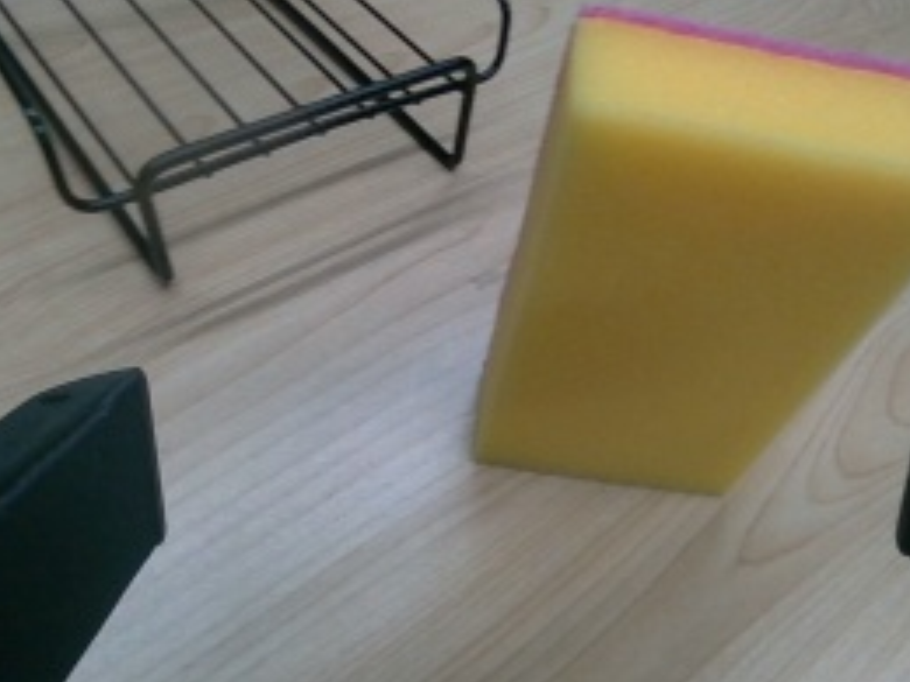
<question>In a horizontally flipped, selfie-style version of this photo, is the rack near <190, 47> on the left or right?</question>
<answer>right</answer>
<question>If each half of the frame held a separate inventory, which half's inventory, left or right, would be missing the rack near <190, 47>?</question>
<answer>right</answer>
